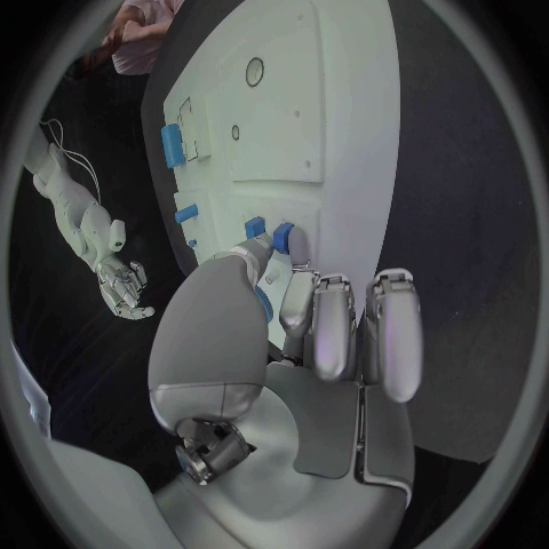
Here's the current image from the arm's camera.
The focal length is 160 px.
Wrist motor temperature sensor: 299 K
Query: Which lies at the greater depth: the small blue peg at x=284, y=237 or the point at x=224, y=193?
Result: the point at x=224, y=193
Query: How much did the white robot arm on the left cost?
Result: The photo can't show what the arm cost, so I can't tell.
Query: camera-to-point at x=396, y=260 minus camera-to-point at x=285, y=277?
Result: about -0.075 m
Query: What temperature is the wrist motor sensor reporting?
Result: The wrist motor sensor is reporting 299 K.
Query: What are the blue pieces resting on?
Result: A pale, whitish board or table
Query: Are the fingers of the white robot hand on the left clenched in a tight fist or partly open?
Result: Partly open
